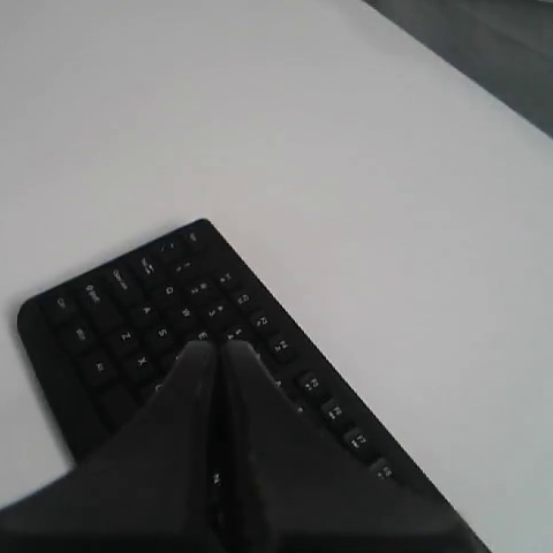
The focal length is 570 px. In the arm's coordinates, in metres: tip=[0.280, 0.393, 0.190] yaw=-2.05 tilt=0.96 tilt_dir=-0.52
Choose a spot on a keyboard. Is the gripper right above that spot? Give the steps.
Keyboard: pixel (143, 310)
Where the gripper would land: (178, 546)
Error right in the image: about -0.026 m
Error up in the image: about 0.124 m
Image right, in the arm's axes = (cos(yaw), sin(yaw)) = (cos(-2.05), sin(-2.05)) = (-0.461, -0.887)
Image up, in the arm's axes = (-sin(yaw), cos(yaw)) = (0.887, -0.461)
Move = error right * image right + error up * image up = -0.026 * (-0.461, -0.887) + 0.124 * (0.887, -0.461) = (0.122, -0.034) m
New position = tip + move = (0.280, 0.393) + (0.122, -0.034) = (0.402, 0.359) m
Distance to move = sqrt(0.122^2 + (-0.034)^2) = 0.127 m
Lined up (within 0.02 m)? 0.127 >= 0.02, so no
